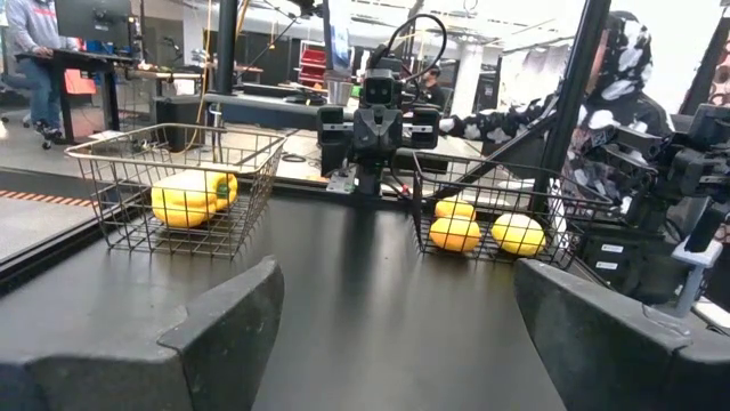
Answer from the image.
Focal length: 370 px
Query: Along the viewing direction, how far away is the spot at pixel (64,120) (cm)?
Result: 362.7 centimetres or so.
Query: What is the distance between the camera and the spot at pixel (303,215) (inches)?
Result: It's roughly 25.9 inches from the lens.
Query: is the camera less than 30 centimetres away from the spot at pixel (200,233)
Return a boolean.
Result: False
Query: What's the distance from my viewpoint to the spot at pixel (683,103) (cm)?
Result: That's 250.9 centimetres.
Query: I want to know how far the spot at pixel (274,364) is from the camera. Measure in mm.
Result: Estimated at 324 millimetres.
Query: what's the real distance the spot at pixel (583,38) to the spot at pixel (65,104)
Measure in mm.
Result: My estimate is 4553 millimetres.
